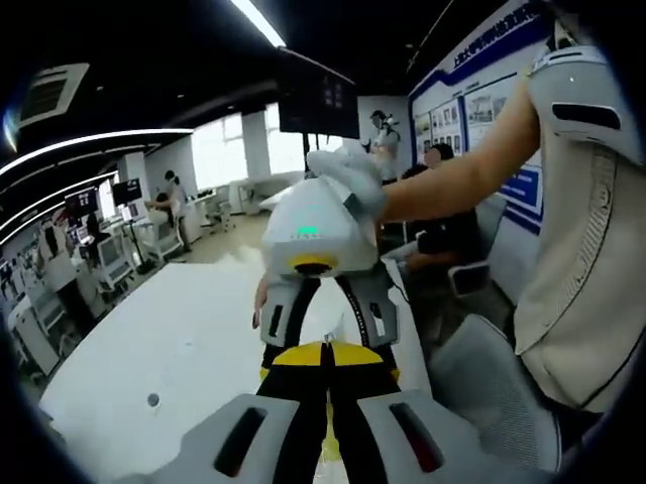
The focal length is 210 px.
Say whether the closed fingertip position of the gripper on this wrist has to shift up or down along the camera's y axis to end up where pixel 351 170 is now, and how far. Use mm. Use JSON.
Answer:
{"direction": "up", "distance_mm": 93}

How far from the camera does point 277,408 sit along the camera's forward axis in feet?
0.16

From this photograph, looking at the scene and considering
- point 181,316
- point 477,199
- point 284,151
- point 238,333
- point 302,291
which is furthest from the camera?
point 284,151

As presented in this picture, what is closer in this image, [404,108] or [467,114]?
[467,114]

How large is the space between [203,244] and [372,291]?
4103mm

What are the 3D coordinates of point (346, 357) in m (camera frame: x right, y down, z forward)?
(0.009, 0.053, 0.088)

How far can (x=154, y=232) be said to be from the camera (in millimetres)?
2162

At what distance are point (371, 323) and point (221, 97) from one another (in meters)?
4.86

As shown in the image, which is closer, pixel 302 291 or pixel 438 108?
pixel 302 291

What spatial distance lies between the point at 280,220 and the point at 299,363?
7.8cm

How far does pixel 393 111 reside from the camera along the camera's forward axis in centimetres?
379.8

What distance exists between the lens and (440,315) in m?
1.21

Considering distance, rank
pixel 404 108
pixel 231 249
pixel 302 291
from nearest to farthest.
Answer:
pixel 302 291
pixel 231 249
pixel 404 108

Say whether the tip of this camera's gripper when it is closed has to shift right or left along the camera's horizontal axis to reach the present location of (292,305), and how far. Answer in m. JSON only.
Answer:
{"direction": "left", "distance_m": 0.025}

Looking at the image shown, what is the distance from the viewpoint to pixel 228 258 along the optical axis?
2843 millimetres

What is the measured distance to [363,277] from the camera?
16.4 centimetres

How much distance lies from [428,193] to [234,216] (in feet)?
18.21

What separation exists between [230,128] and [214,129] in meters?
0.50

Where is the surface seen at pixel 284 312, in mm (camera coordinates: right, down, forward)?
(-34, 56, 163)

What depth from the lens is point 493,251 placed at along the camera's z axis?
5.306ft

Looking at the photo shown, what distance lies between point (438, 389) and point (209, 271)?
95.9 cm

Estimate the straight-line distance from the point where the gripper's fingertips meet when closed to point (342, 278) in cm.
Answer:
5.2

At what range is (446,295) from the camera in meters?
1.04

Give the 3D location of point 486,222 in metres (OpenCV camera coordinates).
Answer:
(0.939, -0.118, 1.007)

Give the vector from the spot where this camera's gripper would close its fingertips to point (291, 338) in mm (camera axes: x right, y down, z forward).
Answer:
(-27, 29, 40)

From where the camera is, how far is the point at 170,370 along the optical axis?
1.193ft

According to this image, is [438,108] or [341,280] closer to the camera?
[341,280]
